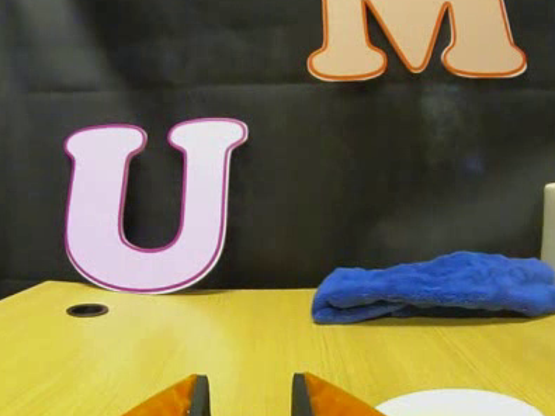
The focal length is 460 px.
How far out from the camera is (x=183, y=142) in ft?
2.154

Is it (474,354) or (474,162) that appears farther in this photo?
(474,162)

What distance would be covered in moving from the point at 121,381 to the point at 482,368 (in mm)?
292

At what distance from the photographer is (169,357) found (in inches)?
15.07

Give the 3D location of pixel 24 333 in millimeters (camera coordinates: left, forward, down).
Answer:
(258, 398, 154)

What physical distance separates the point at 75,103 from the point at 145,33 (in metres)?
0.171

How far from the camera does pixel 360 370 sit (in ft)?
1.166

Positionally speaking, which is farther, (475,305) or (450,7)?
(450,7)

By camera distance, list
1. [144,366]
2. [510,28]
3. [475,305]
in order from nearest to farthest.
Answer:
1. [144,366]
2. [475,305]
3. [510,28]

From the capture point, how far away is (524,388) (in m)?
0.275

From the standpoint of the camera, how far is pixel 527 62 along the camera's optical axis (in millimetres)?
603

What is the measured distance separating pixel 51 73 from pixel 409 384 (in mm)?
694

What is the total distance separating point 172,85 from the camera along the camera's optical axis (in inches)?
25.66

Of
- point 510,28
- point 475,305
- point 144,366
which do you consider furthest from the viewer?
point 510,28

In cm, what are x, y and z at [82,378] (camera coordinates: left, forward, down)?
(15.4, 31.5, 15.9)

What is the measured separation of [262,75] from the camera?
0.647 m

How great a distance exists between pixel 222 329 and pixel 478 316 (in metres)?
0.284

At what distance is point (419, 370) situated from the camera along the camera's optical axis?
34.1cm

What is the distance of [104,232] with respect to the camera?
638mm

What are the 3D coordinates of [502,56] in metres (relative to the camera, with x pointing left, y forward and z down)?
(-0.357, 0.606, -0.260)

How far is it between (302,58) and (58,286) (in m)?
0.542

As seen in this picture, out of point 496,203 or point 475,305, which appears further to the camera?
point 496,203

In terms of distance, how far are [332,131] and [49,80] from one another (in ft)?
1.514
